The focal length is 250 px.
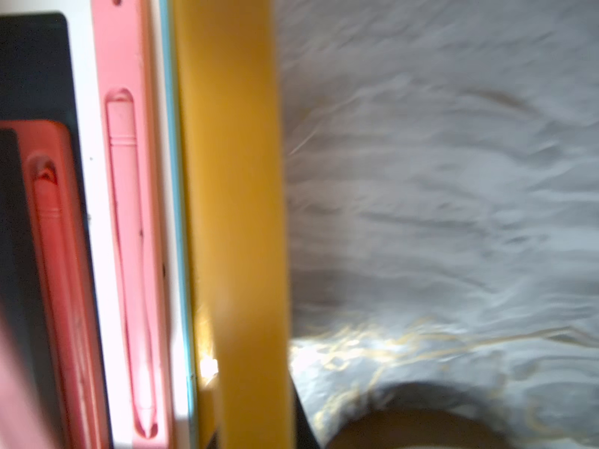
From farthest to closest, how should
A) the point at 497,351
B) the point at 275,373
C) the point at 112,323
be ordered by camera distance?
the point at 497,351 > the point at 112,323 > the point at 275,373

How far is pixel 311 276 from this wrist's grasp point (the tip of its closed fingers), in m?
0.035

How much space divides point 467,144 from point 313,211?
0.178 feet

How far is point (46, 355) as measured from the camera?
0.080m

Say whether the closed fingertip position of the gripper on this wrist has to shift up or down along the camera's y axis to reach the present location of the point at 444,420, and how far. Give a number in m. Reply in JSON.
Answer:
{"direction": "down", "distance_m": 0.022}

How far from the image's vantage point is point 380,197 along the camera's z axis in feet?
0.308

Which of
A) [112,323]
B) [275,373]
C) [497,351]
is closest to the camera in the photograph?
[275,373]

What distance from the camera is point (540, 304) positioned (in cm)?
10.2

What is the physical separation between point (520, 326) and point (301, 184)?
93mm

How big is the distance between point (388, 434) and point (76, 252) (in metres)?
0.132

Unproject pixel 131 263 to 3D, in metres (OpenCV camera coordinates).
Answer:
(-0.056, 0.012, 0.077)

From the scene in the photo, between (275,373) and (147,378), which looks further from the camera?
(147,378)

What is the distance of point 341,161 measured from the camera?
0.091m

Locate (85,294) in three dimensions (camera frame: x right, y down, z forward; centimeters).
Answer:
(-7.4, 2.3, 7.8)

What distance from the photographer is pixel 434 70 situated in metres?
0.087

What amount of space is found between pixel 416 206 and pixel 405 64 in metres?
0.044

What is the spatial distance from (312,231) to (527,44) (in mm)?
85

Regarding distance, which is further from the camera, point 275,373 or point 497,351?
point 497,351

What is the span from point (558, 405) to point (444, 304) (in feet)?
0.186

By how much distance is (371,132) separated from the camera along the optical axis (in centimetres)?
9.0

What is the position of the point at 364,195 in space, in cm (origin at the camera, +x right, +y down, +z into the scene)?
(2.2, -1.0, 9.4)

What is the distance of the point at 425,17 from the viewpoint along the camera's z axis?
8.4cm

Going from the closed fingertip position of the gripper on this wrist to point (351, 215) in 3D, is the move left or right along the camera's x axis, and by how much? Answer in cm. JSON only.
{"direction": "right", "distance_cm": 3.1}

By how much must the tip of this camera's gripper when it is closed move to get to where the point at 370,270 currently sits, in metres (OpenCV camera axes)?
(0.038, -0.033, 0.004)

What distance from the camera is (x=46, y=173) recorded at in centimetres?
7.0

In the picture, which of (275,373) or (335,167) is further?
(335,167)

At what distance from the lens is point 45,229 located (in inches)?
2.83
